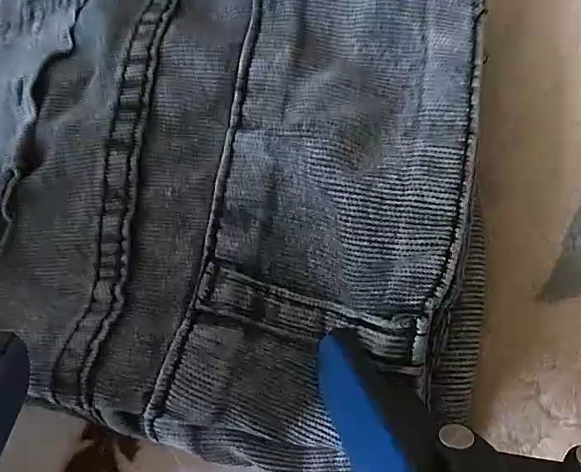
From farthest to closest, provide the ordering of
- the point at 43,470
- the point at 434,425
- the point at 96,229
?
the point at 43,470 → the point at 96,229 → the point at 434,425

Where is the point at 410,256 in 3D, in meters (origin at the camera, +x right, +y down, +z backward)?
(0.026, 0.005, -0.107)

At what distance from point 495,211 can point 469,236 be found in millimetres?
17

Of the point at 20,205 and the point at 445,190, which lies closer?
the point at 445,190

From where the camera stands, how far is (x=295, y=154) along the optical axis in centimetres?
12.1

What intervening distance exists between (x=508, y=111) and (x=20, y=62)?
0.569ft

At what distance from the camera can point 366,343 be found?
0.11 metres

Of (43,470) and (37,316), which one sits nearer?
(37,316)

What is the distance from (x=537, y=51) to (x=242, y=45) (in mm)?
90

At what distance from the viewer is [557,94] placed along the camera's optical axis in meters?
0.13

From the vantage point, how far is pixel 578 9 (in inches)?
5.11

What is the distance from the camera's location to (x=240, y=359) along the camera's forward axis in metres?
0.12

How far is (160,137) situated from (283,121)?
0.113 ft

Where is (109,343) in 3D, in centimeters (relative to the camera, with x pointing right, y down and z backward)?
(-4.5, 2.8, -12.1)

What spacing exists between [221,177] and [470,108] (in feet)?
0.21

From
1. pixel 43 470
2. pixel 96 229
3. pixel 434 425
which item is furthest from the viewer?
pixel 43 470

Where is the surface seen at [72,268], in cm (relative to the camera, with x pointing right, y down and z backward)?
(-6.0, 1.0, -13.0)

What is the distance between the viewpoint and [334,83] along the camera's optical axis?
0.409ft

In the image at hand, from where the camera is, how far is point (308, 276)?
0.379ft

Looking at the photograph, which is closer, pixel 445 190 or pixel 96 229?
pixel 445 190

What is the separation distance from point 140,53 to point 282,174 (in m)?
0.06

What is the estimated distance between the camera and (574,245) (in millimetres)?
114

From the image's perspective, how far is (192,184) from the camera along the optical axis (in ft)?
0.42
